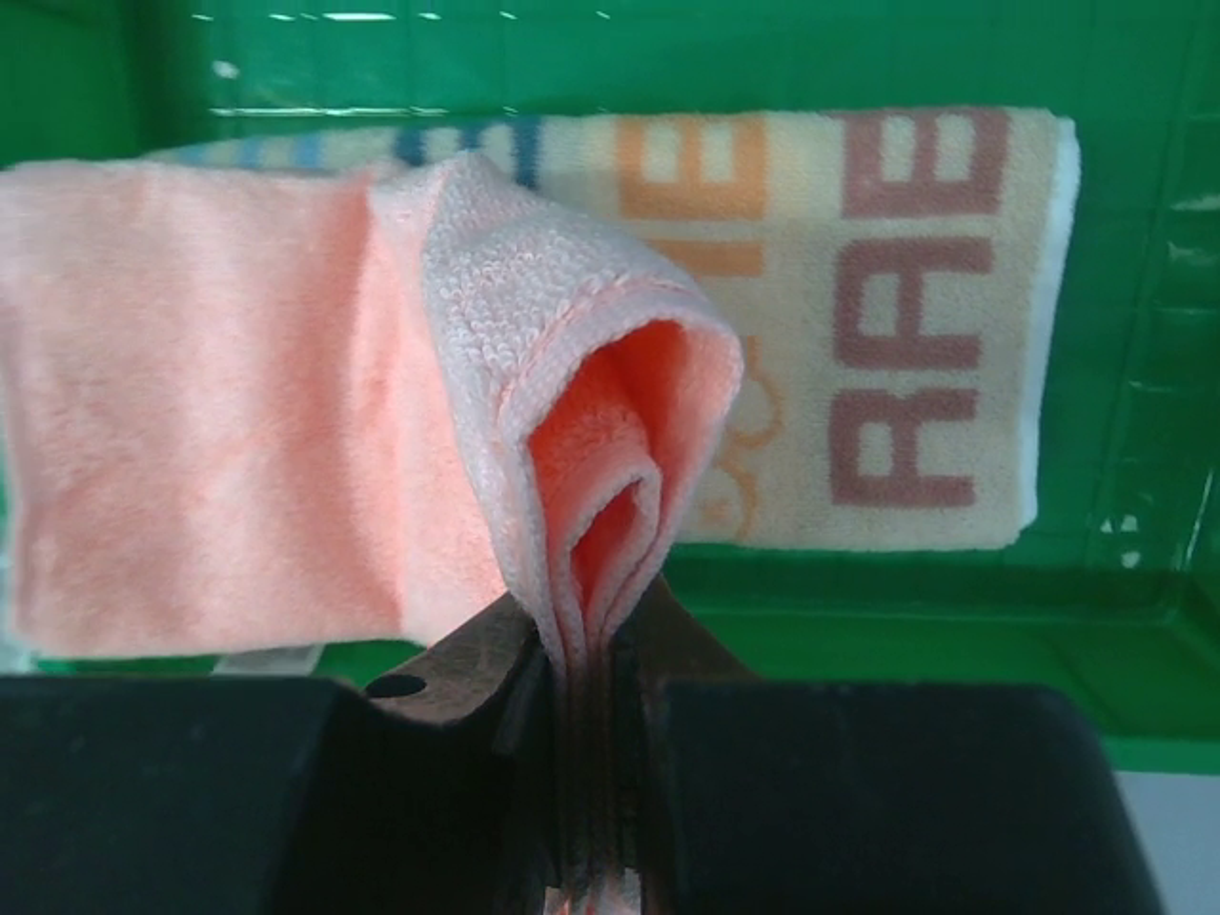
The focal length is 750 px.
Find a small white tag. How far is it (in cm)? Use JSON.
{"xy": [307, 656], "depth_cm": 21.4}
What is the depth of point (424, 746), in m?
0.04
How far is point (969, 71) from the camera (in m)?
0.21
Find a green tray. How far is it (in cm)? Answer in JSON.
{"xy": [1098, 609], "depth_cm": 25.5}
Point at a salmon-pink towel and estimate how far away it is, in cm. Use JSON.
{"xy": [315, 408], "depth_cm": 19.5}
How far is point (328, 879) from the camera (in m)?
0.03
